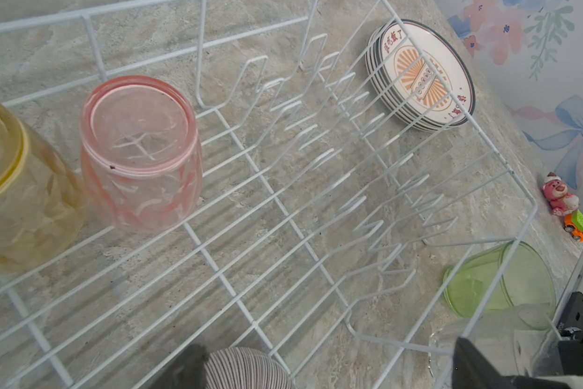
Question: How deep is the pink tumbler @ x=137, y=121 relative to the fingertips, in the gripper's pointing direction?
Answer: Around 5.0in forward.

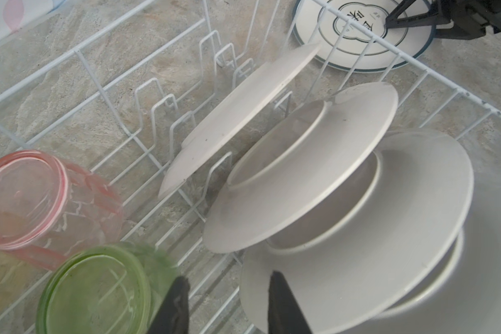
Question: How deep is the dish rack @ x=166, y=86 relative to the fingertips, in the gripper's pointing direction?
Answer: Around 11.3in forward.

